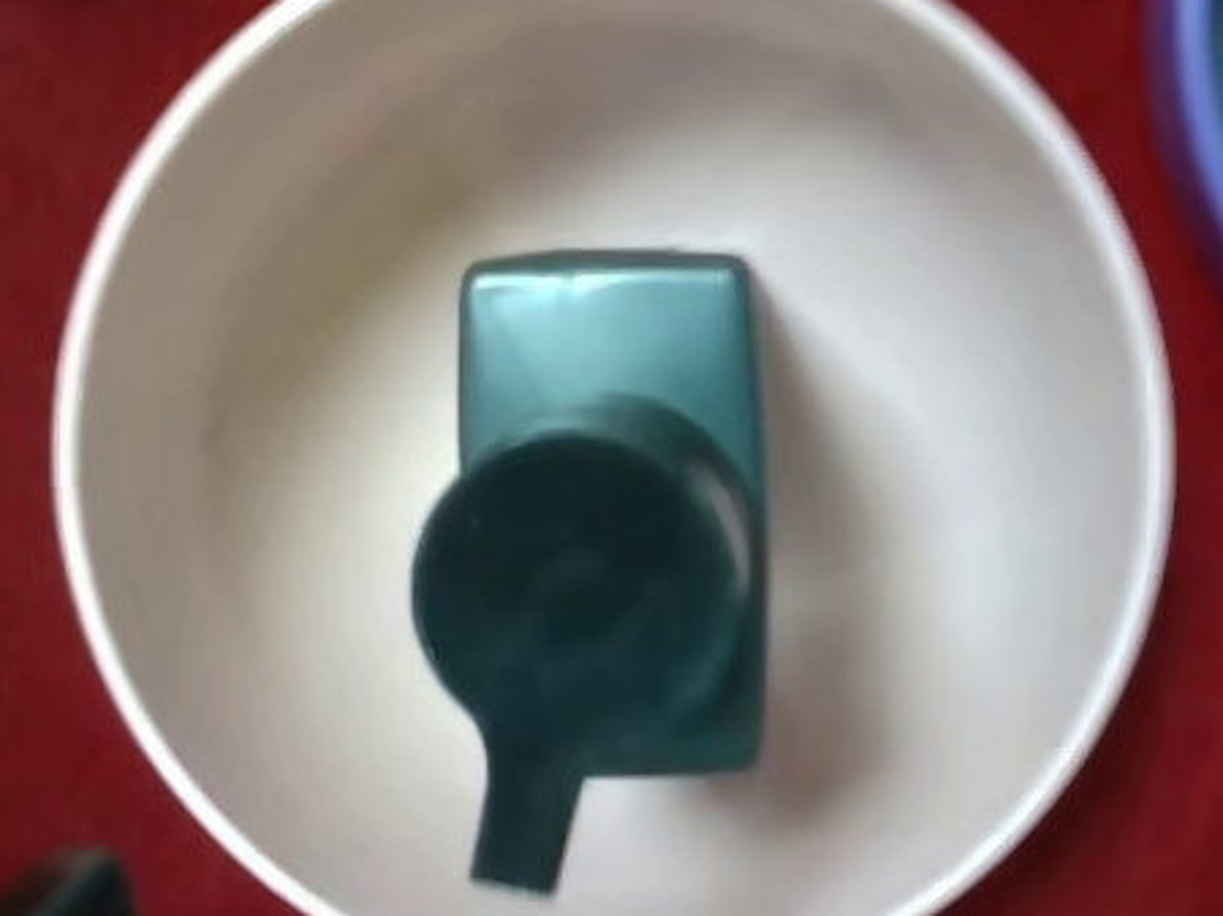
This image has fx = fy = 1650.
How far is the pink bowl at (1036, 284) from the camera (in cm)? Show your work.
Actual span ≈ 15.0 cm
Edges: (96, 242), (1134, 657)
Span in pixels = sqrt((1134 - 96)^2 + (657 - 242)^2) = 1118 px
Depth = focal length * actual span / span in pixels = 1650 * 15.0 / 1118 = 22.1 cm
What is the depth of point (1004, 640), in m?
0.260
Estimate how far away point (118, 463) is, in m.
0.233
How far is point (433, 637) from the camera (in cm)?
15.6
